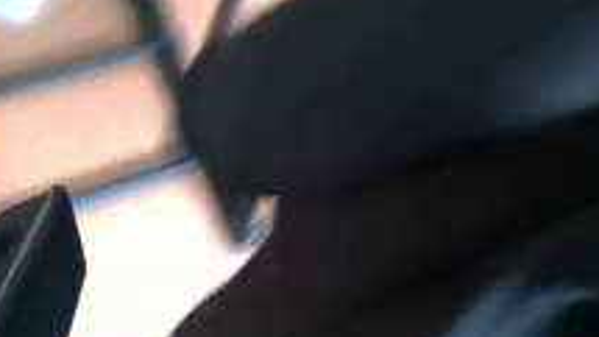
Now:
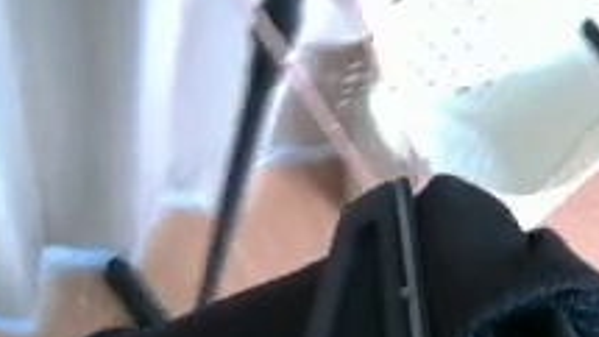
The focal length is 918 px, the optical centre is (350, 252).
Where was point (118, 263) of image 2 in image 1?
out of view
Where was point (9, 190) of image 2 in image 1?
out of view
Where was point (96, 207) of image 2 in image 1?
out of view
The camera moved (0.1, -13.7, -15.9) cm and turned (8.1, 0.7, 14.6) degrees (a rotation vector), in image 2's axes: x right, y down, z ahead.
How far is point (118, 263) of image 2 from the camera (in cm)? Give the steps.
Match in image 1: out of view, so can't triangulate
Depth ~ 138.7 cm
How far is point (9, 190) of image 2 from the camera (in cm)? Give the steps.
Match in image 1: out of view, so can't triangulate
Depth ~ 102.0 cm
